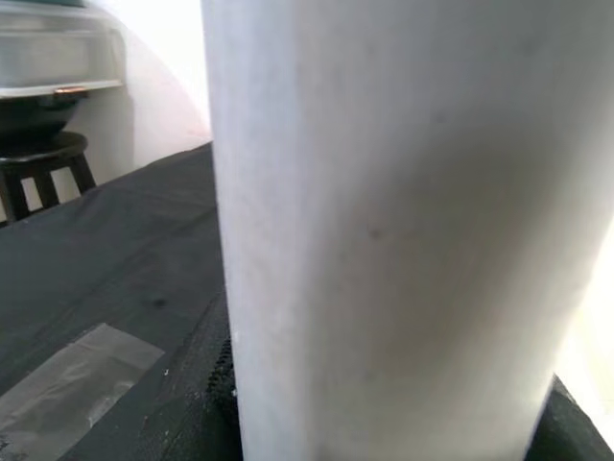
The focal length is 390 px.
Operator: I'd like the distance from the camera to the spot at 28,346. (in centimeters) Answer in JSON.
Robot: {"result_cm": 22.8}
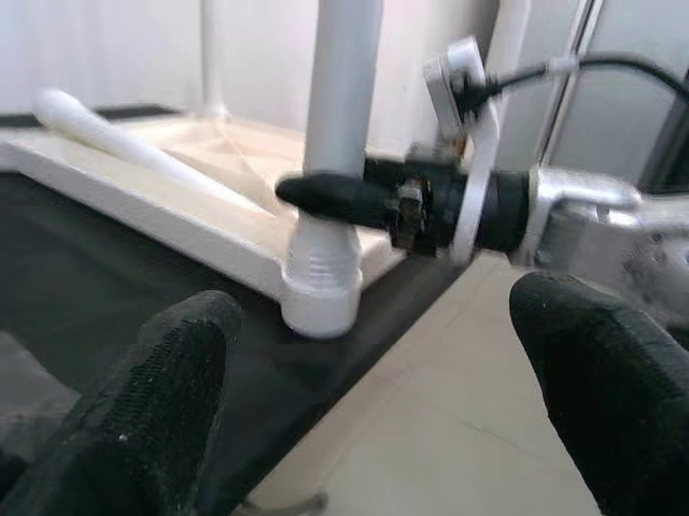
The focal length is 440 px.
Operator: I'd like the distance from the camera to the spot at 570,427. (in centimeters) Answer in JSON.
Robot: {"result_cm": 7.7}
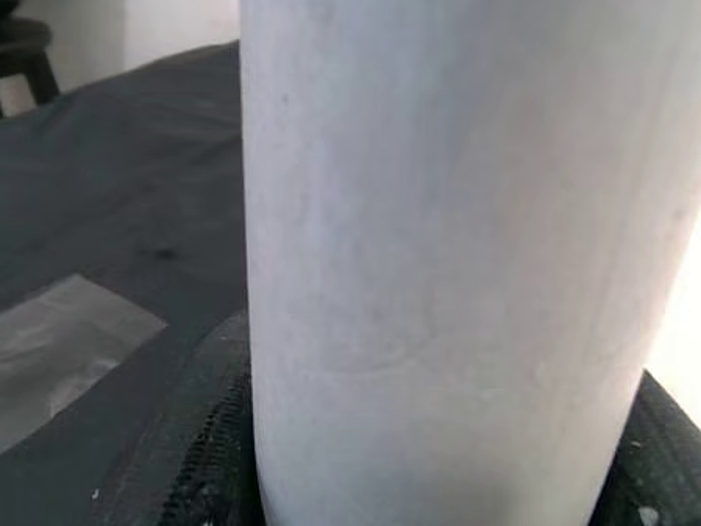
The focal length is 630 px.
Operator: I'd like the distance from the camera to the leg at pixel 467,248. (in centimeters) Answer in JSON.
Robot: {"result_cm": 5.0}
